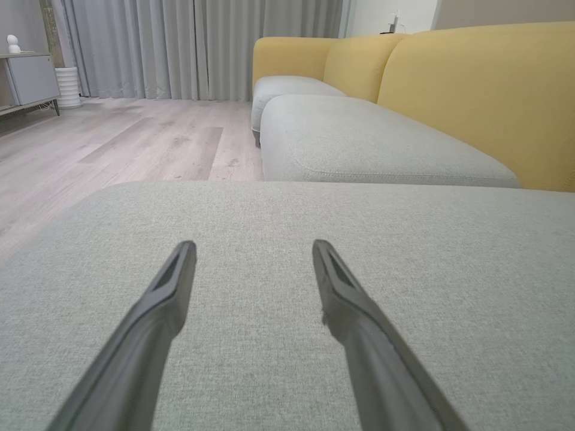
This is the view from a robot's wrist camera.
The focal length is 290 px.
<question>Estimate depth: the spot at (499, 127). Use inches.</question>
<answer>I'd say 34.0 in.</answer>
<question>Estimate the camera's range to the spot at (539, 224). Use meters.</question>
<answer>0.388 m.</answer>
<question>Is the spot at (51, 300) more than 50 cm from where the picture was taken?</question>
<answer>no</answer>
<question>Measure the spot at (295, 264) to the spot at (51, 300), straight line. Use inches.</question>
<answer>About 8.4 in.</answer>
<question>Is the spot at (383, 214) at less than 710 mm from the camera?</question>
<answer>yes</answer>
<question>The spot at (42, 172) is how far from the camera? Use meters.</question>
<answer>It's 1.307 m away.</answer>
